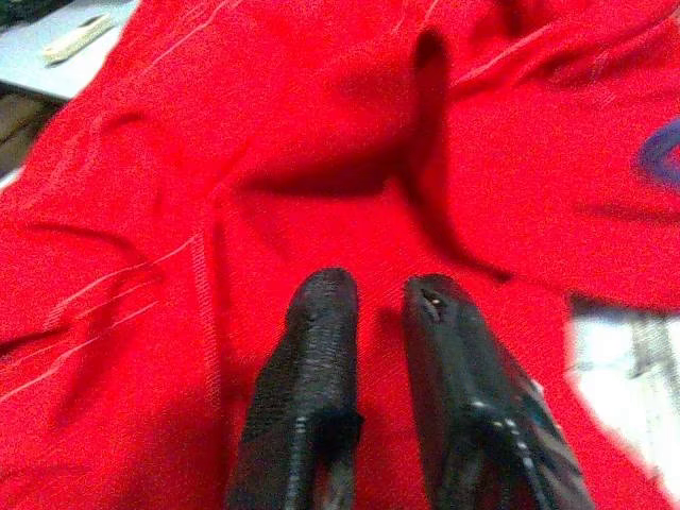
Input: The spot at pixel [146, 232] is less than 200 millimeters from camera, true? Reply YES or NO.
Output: YES
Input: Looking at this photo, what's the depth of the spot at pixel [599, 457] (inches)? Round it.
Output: about 4 inches
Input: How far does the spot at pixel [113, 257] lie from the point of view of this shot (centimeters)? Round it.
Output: about 12 centimeters
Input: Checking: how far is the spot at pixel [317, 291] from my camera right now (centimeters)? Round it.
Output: about 8 centimeters
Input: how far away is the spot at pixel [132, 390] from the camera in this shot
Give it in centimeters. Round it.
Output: about 11 centimeters
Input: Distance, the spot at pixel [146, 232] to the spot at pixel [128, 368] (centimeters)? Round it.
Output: about 4 centimeters
